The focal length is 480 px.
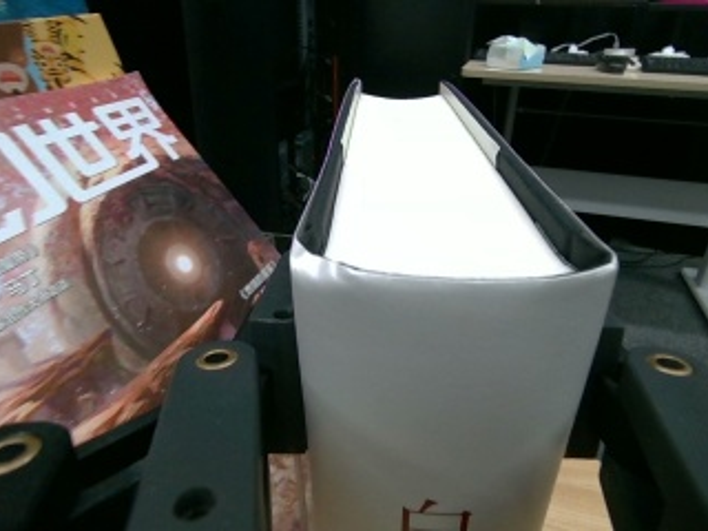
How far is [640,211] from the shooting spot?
1.625 meters

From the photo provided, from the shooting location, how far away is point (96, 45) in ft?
0.850

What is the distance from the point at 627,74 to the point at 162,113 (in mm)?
1243

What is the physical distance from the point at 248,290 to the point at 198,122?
1106mm

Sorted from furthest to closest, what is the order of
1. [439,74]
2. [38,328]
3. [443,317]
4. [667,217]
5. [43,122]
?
1. [667,217]
2. [439,74]
3. [43,122]
4. [38,328]
5. [443,317]

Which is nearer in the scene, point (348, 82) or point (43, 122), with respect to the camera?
point (43, 122)

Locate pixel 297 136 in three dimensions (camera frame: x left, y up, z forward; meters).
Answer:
(0.208, 0.482, 1.798)

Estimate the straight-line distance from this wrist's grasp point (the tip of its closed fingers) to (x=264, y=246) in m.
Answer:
0.207

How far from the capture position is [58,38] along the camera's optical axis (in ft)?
0.780

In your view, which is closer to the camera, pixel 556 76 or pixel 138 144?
pixel 138 144

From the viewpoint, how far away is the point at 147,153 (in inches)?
10.46

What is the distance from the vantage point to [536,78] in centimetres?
115.7

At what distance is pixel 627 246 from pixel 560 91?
2.399 ft

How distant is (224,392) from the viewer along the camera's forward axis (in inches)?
2.63

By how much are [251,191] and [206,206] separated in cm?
125.5

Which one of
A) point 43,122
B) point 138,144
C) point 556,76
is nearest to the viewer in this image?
point 43,122

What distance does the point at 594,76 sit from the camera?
114.6 cm

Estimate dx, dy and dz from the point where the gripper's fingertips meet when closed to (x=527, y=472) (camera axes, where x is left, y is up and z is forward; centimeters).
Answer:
(-1.2, -2.4, -4.1)

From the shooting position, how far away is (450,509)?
0.236ft

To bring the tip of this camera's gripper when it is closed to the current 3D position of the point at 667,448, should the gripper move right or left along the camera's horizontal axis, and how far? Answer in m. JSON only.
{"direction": "right", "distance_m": 0.024}

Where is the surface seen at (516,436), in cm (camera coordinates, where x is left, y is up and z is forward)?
(-2.3, -2.4, 6.7)

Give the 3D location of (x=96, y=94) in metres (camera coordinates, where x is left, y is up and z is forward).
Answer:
(0.135, 0.090, 0.256)

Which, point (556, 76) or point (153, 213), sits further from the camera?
point (556, 76)

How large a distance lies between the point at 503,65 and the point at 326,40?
800mm

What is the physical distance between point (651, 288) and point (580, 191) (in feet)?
1.452

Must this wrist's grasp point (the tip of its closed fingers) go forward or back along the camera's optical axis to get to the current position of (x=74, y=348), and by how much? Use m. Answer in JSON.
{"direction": "forward", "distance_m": 0.088}

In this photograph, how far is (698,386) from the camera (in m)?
0.065
